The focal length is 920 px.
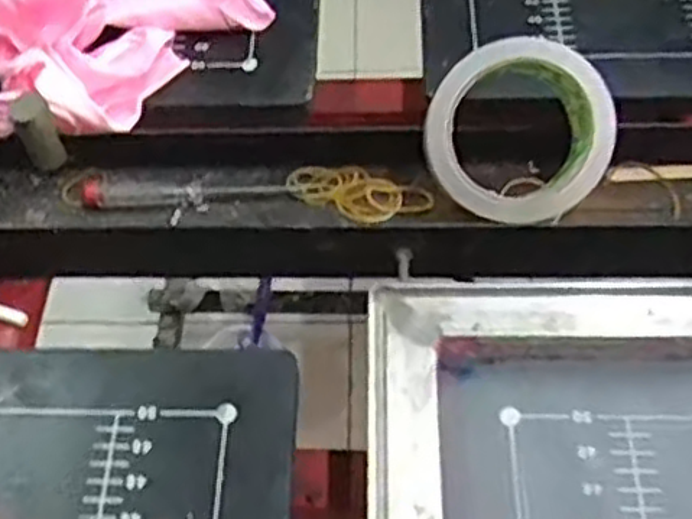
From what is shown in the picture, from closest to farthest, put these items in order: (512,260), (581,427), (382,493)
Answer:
(382,493) < (581,427) < (512,260)

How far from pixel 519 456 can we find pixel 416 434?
0.188ft

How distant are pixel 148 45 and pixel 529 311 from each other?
34.6cm

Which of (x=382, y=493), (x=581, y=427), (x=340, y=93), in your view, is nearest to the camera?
(x=382, y=493)

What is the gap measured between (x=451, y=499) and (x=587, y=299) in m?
0.134

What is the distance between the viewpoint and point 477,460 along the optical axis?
18.30 inches

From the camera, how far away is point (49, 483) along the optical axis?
472mm

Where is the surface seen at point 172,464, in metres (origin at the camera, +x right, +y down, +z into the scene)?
(-0.091, 0.108, 0.474)

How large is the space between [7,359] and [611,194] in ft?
1.222

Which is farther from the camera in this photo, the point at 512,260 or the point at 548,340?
the point at 512,260

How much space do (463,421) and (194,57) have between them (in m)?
0.341

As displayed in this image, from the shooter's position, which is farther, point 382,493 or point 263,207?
point 263,207

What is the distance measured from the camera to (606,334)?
485 millimetres

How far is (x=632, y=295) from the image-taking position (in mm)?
502

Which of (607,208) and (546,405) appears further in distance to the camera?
(607,208)

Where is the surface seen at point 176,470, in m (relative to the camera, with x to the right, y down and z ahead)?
(-0.088, 0.110, 0.472)

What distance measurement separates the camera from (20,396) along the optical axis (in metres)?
0.502

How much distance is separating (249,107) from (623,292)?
0.926 feet

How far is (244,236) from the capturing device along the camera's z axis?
53.5 cm

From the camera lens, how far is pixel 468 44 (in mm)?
651

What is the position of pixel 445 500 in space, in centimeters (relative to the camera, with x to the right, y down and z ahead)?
(4.8, 11.7, 44.4)

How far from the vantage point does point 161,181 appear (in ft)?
1.921

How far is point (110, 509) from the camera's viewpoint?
459 millimetres
